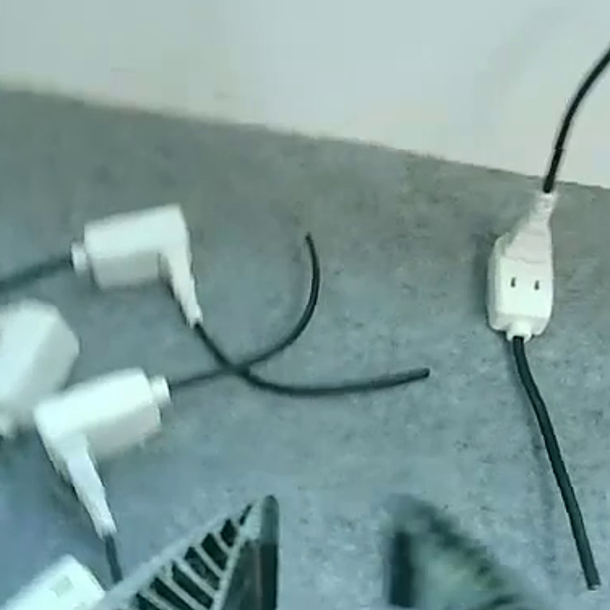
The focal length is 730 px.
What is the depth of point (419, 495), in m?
0.32
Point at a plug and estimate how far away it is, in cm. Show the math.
Position in the image: (521, 257)
Opposite edges: (518, 335), (522, 216)
Size in pixels = sqrt((522 - 518)**2 + (335 - 216)**2) = 119 px
Real size ~ 6.6 cm
Depth = focal length * real size / size in pixels = 730 * 6.6 / 119 = 40.5 cm
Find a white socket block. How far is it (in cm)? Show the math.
Position in the image: (111, 411)
Opposite edges: (42, 442), (168, 389)
Size in pixels = sqrt((168 - 42)**2 + (442 - 389)**2) = 137 px
Real size ~ 5.7 cm
Depth = focal length * real size / size in pixels = 730 * 5.7 / 137 = 30.4 cm
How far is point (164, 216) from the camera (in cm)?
37.8
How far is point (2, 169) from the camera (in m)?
0.42
